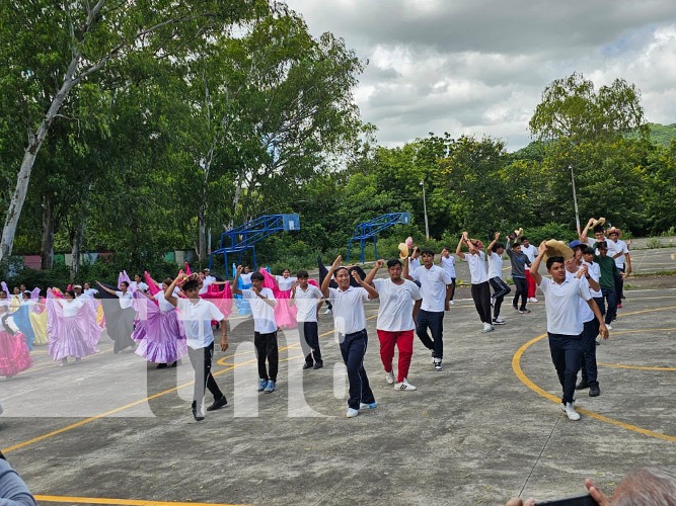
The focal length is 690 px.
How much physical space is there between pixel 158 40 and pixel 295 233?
30.1 metres

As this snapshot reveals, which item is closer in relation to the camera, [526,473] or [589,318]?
[526,473]

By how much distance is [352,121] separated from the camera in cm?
4898

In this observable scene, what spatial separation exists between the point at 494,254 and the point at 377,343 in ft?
13.4

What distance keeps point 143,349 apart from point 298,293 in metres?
3.53

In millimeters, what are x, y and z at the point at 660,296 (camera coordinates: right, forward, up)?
(8870, 19091, -1186)

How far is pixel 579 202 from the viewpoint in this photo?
59.2m

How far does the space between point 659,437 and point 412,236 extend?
5563 cm

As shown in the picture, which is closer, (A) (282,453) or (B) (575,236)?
(A) (282,453)

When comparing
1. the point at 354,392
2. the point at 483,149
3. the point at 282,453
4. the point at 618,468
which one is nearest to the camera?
the point at 618,468

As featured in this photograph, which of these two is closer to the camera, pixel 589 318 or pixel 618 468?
pixel 618 468

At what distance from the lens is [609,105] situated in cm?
7683

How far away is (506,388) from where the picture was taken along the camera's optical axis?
9.33 metres

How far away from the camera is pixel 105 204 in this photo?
1225 inches

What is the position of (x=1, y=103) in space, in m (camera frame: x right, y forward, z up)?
(-12.57, 25.75, 5.58)

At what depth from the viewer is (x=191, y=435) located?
8.26 meters

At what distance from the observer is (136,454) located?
7.62 metres

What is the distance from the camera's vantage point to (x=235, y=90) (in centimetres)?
4308

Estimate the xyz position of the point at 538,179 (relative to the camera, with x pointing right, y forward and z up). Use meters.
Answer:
(17.60, 60.77, 6.45)

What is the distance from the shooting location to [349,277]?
940 centimetres

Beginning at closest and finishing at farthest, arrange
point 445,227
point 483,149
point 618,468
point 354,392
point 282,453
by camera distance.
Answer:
point 618,468, point 282,453, point 354,392, point 483,149, point 445,227

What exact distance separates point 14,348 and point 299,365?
5870 millimetres

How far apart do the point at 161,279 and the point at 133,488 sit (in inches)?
1248
